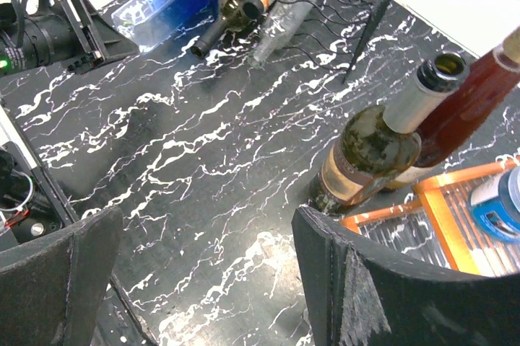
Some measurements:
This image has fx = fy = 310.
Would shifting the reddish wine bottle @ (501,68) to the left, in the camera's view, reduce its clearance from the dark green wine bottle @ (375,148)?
yes
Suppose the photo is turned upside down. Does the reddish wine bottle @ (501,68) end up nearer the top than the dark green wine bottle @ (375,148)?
no
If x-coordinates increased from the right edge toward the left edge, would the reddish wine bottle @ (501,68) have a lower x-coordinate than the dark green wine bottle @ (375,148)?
yes
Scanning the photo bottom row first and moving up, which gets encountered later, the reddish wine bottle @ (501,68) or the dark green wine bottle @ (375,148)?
the reddish wine bottle
